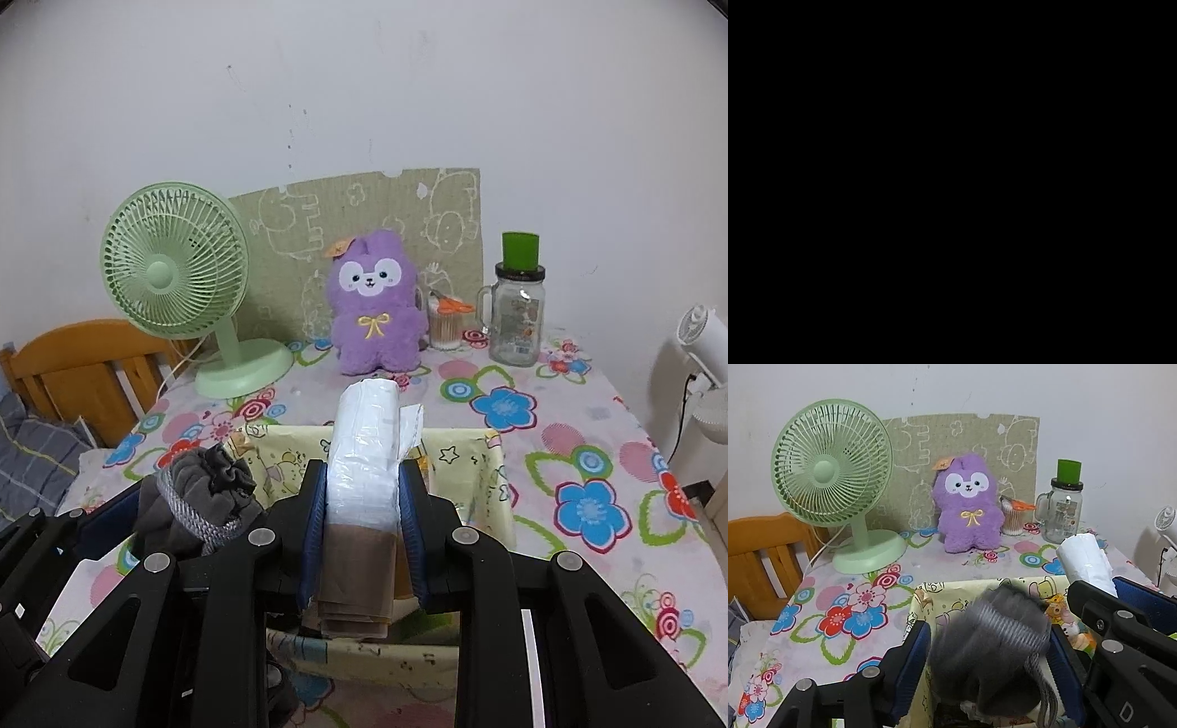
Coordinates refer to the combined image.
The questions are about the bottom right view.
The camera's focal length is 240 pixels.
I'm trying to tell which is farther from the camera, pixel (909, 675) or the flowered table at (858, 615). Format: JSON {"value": "flowered table at (858, 615)"}
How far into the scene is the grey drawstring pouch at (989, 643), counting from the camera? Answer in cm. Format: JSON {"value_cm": 8.6}
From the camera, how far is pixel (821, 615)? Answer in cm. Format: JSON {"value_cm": 34.0}
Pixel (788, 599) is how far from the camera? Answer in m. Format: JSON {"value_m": 0.650}
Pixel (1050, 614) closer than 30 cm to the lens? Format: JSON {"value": true}
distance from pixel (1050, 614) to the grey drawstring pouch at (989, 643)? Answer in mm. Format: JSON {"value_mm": 146}
